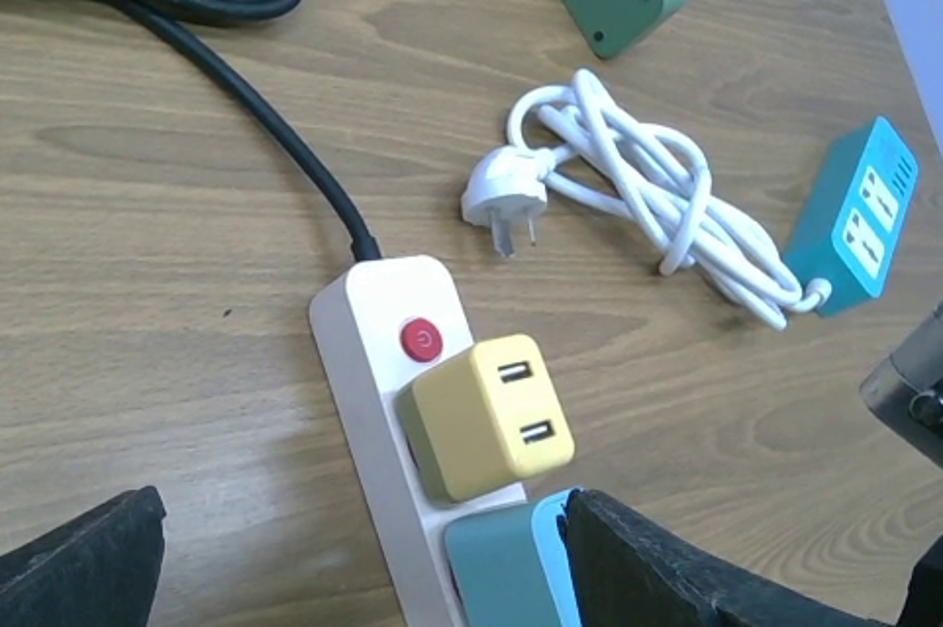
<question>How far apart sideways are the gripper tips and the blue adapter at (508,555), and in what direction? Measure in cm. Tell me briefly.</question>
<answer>Maybe 3.8 centimeters right.</answer>
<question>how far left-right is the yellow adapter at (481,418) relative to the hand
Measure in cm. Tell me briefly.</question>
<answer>Should be 3.0 centimeters right.</answer>
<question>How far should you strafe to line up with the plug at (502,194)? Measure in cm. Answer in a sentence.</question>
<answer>My estimate is 5.0 centimeters right.</answer>
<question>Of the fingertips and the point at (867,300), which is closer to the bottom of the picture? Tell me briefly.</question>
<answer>The fingertips are nearer the bottom of the picture than the point at (867,300).</answer>
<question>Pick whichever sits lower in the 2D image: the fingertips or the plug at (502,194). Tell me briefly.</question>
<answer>The fingertips are lower in the 2D image.</answer>
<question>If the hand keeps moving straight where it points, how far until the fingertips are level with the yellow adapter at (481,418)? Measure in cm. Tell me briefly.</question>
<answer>Close to 5.3 centimeters.</answer>
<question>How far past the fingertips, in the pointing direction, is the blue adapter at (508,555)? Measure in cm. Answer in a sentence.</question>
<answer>I'd say 2.4 centimeters.</answer>
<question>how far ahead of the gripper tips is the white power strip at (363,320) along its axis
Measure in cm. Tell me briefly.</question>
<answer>Roughly 10.3 centimeters ahead of the tips.</answer>
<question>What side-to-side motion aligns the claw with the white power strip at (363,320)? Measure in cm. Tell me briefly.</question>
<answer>Around 0.4 centimeters left.</answer>
